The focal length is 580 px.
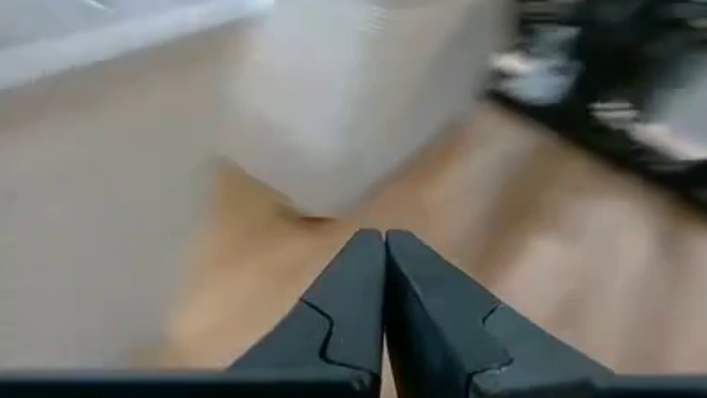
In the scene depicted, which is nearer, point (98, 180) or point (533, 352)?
point (533, 352)

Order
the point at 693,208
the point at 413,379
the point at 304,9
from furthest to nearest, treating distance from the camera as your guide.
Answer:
the point at 693,208 > the point at 304,9 > the point at 413,379

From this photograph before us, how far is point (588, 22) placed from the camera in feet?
1.672

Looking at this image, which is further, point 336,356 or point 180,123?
point 180,123

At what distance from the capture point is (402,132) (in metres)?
0.489

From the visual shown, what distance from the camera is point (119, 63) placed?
0.191m

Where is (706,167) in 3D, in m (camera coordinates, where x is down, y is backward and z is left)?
(-0.036, -0.662, -0.400)

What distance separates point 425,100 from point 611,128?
13.27 inches

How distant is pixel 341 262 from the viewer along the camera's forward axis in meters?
0.088

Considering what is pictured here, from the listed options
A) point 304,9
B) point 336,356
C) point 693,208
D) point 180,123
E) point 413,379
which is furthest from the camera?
point 693,208

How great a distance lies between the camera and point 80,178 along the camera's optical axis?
20.6 centimetres

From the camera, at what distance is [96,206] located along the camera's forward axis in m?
0.221

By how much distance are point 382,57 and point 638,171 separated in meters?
0.449

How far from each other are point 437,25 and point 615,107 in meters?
0.367

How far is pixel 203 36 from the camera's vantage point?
22.0 cm

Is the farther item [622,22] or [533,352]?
[622,22]

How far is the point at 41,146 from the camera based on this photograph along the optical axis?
0.184m

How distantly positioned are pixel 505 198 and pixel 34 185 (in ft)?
1.537

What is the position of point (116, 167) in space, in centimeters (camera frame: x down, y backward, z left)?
(-1.2, -21.8, 9.1)

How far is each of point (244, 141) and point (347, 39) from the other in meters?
0.152

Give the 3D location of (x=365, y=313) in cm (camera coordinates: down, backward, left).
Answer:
(1.4, -7.2, -0.1)

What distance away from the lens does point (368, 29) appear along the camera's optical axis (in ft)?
1.226

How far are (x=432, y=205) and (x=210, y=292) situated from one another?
0.757ft
